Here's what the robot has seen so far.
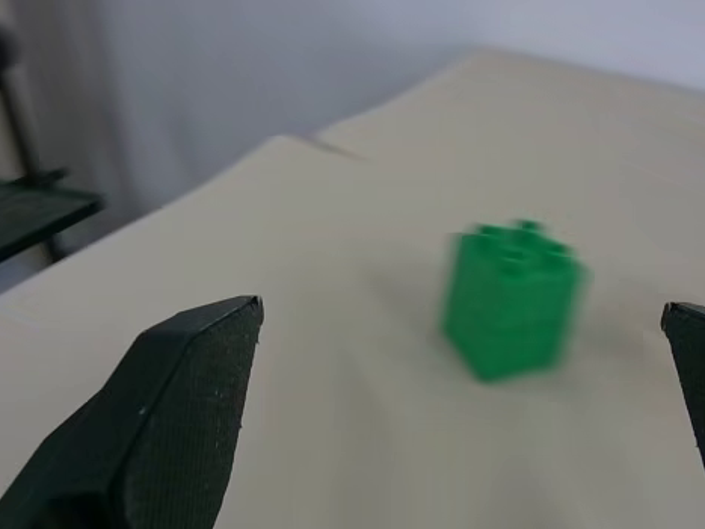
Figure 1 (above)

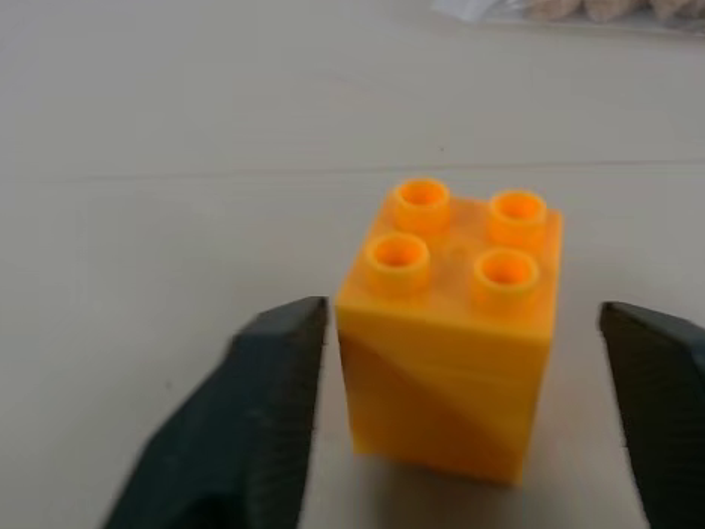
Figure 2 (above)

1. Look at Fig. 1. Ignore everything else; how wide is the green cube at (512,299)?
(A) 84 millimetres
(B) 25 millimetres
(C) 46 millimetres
C
